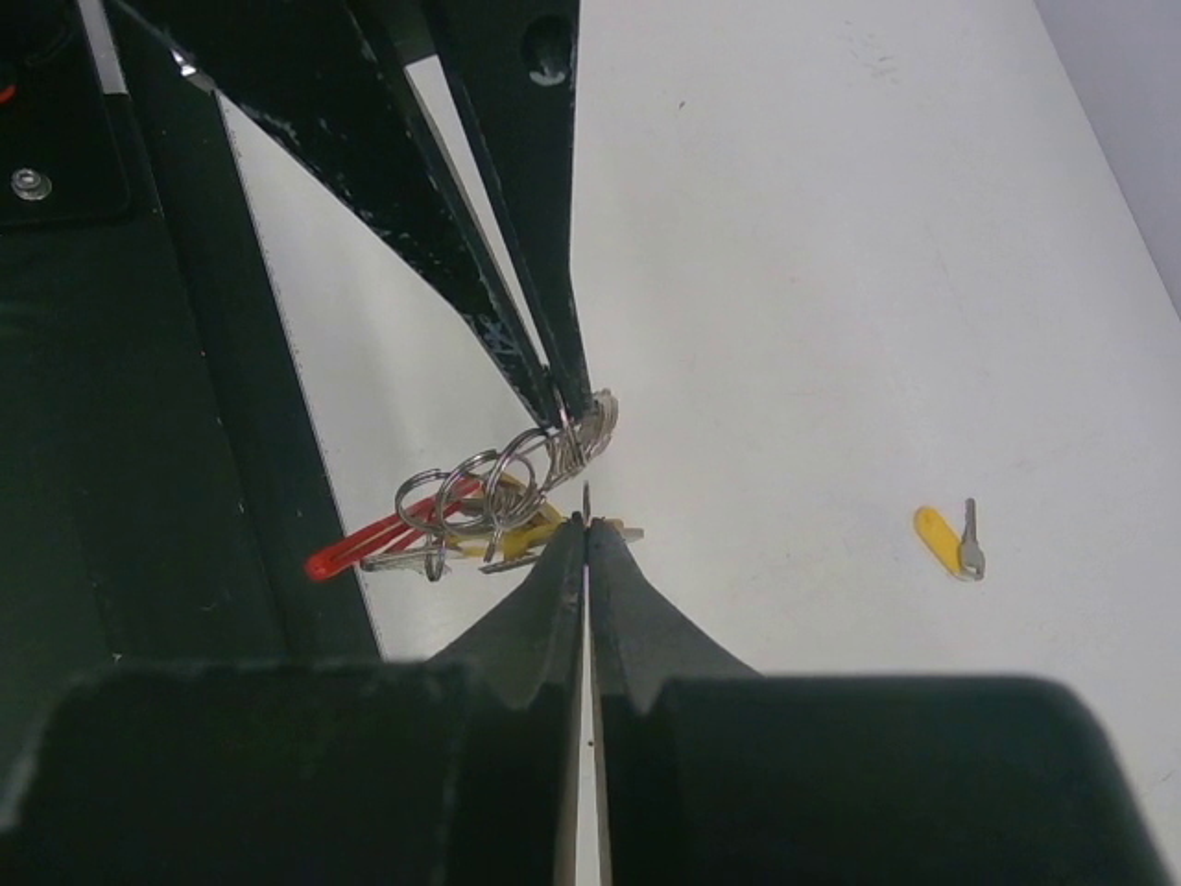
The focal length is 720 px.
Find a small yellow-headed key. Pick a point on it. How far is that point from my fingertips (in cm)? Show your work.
Where the fingertips would meet: pixel (586, 538), depth ≈ 14.9 cm
Small yellow-headed key: pixel (932, 526), depth ≈ 45.2 cm
Ahead = object depth - fingertip depth = 45.2 - 14.9 = 30.3 cm
Right of the fingertips ≈ 21.6 cm
Down from the fingertips ≈ 2.9 cm
Distance = sqrt(ahead^2 + right^2 + down^2) = sqrt(30.3^2 + 21.6^2 + 2.9^2) = 37.3 cm
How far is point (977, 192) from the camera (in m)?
0.55
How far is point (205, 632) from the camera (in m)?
0.29
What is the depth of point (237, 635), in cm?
29.7
